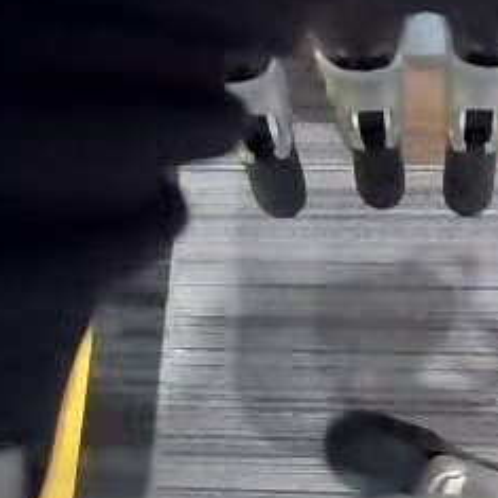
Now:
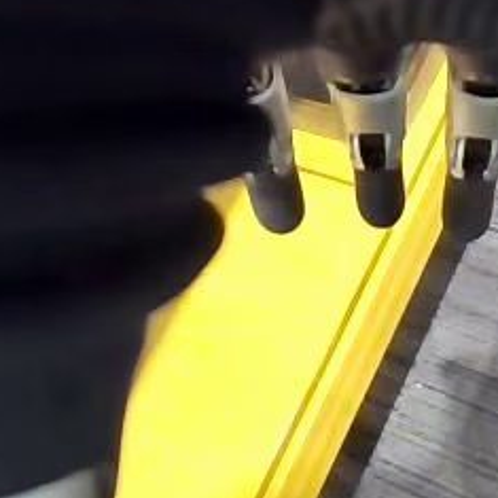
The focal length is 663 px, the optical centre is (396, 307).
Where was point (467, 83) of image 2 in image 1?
on the gripper
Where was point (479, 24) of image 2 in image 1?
on the gripper
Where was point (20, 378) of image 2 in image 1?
on the gripper
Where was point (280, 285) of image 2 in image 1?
out of view
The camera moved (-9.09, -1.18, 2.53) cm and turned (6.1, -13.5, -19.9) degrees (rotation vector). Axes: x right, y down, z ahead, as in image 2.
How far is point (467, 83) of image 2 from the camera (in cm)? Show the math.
Match in image 1: it moves with the camera, so can't triangulate
Depth by eye ≈ 11.4 cm
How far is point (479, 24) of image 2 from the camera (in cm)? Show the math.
Match in image 1: it moves with the camera, so can't triangulate
Depth by eye ≈ 8.9 cm
